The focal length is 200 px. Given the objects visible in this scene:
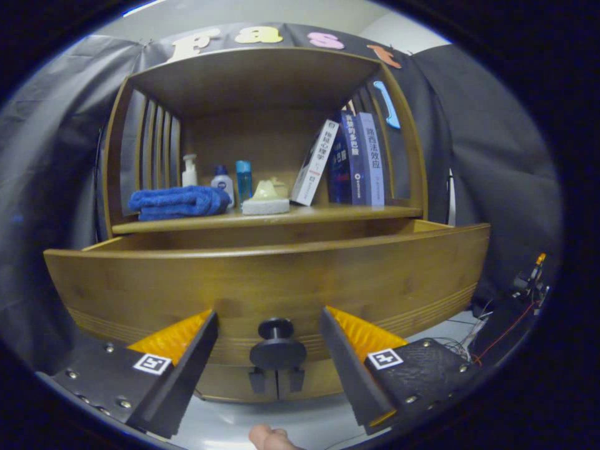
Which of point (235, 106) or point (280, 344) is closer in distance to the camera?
point (280, 344)

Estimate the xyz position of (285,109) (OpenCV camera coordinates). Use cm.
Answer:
(-2.9, -44.4, 57.9)

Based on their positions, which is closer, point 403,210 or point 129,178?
point 403,210

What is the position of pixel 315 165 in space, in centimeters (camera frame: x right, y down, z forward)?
(3.8, -15.6, 45.1)

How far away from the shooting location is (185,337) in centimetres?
8.8

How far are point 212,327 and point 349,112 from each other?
536mm

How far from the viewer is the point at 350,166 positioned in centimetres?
44.0

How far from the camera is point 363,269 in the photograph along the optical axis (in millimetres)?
153

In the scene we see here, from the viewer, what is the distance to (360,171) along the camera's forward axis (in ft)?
1.453

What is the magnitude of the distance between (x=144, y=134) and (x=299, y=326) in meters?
0.552

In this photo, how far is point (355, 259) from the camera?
15.1cm

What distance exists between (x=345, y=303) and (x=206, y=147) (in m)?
0.631

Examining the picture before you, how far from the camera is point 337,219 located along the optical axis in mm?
291

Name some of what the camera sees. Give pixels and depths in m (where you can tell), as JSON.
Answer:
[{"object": "folded blue towel", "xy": [179, 202], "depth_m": 0.302}, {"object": "person", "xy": [270, 437]}, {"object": "round dark knob", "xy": [276, 350], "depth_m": 0.113}, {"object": "wooden drawer", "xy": [264, 275], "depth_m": 0.138}, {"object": "pale sponge", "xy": [265, 201], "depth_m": 0.299}, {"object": "wooden countertop", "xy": [351, 214], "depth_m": 0.296}]

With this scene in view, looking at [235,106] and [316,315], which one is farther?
[235,106]

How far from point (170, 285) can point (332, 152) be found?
529 mm

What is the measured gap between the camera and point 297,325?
0.148 metres

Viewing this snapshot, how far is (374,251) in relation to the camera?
153mm
